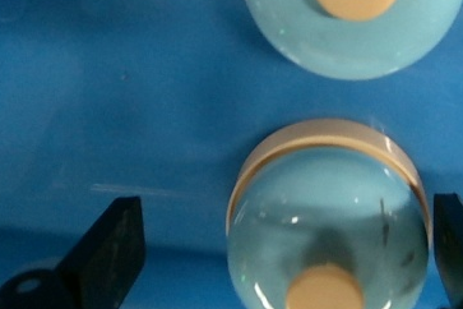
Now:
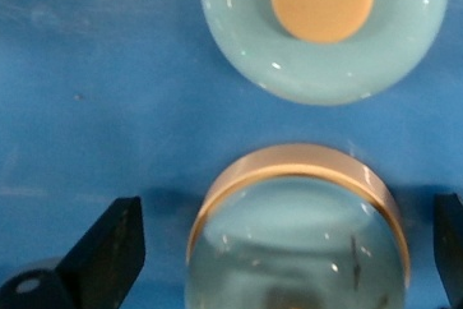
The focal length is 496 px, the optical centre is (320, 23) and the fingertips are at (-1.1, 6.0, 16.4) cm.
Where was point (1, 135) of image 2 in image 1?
[52, 114]
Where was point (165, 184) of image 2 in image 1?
[204, 157]
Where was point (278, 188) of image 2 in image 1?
[310, 157]
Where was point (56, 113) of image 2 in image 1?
[103, 92]
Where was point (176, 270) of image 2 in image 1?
[213, 238]
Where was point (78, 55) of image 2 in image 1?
[123, 38]
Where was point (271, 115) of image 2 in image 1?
[301, 92]
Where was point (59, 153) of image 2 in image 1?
[105, 130]
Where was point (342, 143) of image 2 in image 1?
[367, 117]
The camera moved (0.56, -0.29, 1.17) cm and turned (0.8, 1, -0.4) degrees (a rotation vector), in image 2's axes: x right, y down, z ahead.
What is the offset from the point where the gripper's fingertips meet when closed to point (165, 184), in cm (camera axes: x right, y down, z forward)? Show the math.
Match in image 1: (204, 157)
Lens distortion: small
Corrected for the turn = (204, 157) rotated by (-0.8, -1, 0.4) degrees = (193, 164)
Disparity in x = 193 - 165 = 28 px
Pixels from centre = 193 - 320 = -127 px
Depth = (focal length · move right - pixels from centre · move ahead) / disparity = (496 · 0.56 - (-127) · 1.17) / 28 = (277.76 - (-148.59)) / 28 = 426.35 / 28 = 15.2 cm
Right of the camera = (x - centre x) · depth / focal length = (165 - 320) · 15.2 / 496 = -4.8 cm
Down from the camera = (y - centre y) · depth / focal length = (184 - 23) · 15.2 / 496 = 4.9 cm
From the fingertips = (right, down, depth) - fingertips = (-4.8, 4.9, 15.2) - (-1.1, 6.0, 16.4) = (-3.7, -1.1, -1.2) cm
Between the fingers? maybe
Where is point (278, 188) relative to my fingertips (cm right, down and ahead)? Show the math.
Match in image 1: (310, 157)
Lens distortion: small
Corrected for the turn = (310, 157) rotated by (-0.8, -1, 0.4) degrees = (300, 164)
Disparity in y = 164 - 188 = -24 px
Pixels from centre = 164 - 23 = 141 px
Depth = (focal length · move down - pixels from centre · move ahead) / disparity = (496 · (-0.29) - 141 · 1.17) / (-24) = (-143.84 - 164.97) / (-24) = -308.81 / (-24) = 12.9 cm
Right of the camera = (x - centre x) · depth / focal length = (278 - 320) · 12.9 / 496 = -1.1 cm
Down from the camera = (y - centre y) · depth / focal length = (188 - 23) · 12.9 / 496 = 4.3 cm
From the fingertips = (right, down, depth) - fingertips = (-1.1, 4.3, 12.9) - (-1.1, 6.0, 16.4) = (0.0, -1.7, -3.5) cm
Between the fingers? no
